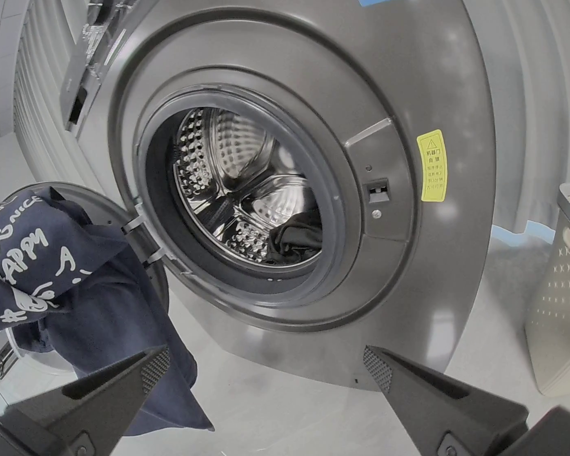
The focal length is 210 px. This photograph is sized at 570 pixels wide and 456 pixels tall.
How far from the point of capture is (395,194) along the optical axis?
16.7 centimetres

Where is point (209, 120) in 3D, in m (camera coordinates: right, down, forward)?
(-0.199, -0.295, 0.517)

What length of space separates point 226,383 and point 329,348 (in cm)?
39.3

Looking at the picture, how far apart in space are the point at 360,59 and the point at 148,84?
23.0 centimetres

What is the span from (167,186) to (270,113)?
0.857 ft

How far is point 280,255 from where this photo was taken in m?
0.44

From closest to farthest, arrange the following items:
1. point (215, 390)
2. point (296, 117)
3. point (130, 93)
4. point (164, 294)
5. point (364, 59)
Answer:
1. point (364, 59)
2. point (296, 117)
3. point (130, 93)
4. point (164, 294)
5. point (215, 390)

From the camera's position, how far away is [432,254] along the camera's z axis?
17.4 centimetres

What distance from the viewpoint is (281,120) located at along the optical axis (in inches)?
6.66

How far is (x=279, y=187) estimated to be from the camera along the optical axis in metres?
0.55

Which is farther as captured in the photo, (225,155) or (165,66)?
(225,155)

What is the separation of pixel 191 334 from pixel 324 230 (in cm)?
78.3

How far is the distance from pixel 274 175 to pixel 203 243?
0.24 meters

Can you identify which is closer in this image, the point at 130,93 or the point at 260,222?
the point at 130,93

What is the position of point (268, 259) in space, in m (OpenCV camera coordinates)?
(-0.033, 0.065, 0.439)

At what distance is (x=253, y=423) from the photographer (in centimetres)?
38.3

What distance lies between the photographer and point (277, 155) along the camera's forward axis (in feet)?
1.60

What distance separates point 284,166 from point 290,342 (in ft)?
1.27

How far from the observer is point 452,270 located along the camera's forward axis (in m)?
0.17

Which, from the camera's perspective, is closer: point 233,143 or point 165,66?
point 165,66

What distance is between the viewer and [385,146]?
0.15 meters

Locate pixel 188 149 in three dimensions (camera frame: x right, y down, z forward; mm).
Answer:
(-247, -209, 502)

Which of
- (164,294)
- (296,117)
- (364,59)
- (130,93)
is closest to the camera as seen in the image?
(364,59)
